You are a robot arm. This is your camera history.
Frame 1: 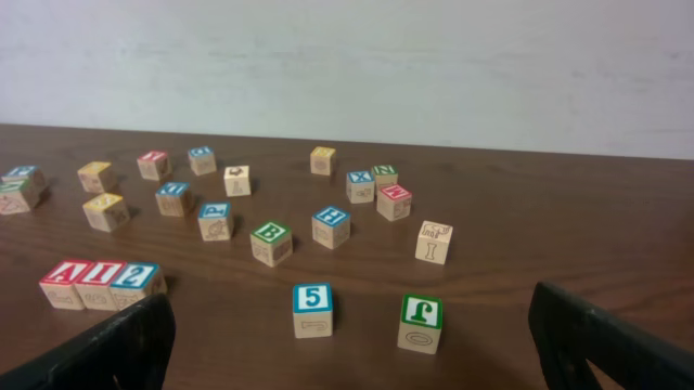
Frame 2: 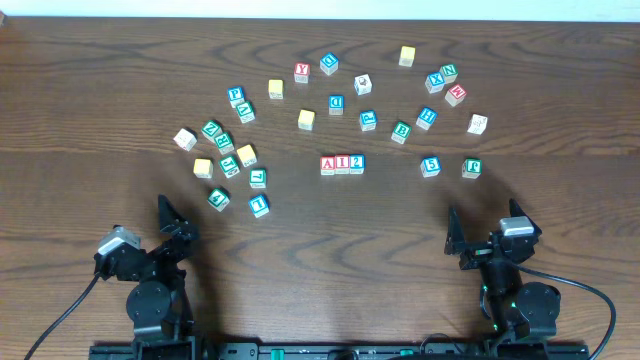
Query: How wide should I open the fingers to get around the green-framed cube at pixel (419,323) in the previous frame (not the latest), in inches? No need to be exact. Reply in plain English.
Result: The green-framed cube at pixel (419,323) in the previous frame (not the latest) has a width of 1 inch.
